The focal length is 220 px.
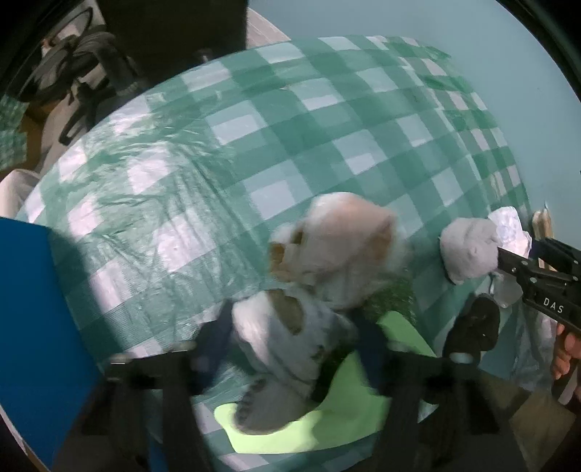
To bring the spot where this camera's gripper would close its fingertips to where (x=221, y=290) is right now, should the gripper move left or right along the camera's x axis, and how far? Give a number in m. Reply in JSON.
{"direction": "left", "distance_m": 0.041}

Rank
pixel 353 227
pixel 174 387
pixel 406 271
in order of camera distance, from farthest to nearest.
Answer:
pixel 406 271 > pixel 353 227 > pixel 174 387

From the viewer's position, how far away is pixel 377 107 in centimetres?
15.6

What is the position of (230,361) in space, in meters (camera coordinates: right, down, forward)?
(-0.038, 0.076, 0.128)

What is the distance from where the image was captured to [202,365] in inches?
2.68

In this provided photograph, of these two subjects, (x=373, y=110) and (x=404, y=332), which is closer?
(x=404, y=332)

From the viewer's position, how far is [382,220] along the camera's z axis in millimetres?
97

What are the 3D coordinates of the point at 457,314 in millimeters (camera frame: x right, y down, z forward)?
(155, 64, 155)

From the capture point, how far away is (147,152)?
0.128m

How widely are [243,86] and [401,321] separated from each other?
0.206 m

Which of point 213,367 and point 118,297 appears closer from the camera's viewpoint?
point 213,367

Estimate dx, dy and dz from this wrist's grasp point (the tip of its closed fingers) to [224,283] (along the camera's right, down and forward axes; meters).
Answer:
(-0.039, -0.011, 0.001)

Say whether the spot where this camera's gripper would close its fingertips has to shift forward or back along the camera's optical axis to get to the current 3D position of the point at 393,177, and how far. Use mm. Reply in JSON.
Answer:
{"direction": "forward", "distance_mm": 22}

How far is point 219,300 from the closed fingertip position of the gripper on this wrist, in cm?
4.3

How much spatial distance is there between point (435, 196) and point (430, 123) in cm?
8.2

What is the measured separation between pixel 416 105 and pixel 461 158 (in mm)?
73

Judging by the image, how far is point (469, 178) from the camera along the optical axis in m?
0.167

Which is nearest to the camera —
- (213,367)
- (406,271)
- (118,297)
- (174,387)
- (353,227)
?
(174,387)

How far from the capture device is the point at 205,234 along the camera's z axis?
0.132m

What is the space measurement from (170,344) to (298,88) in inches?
8.35

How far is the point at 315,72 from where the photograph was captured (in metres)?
0.150

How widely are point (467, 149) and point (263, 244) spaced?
243 mm

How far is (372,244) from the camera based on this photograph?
0.320 feet

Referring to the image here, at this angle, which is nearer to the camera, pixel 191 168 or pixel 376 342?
pixel 376 342

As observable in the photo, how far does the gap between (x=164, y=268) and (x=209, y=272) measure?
3.1 cm

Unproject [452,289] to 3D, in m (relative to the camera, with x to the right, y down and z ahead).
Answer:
(0.144, 0.039, 0.155)

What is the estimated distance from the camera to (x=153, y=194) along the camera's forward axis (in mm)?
128
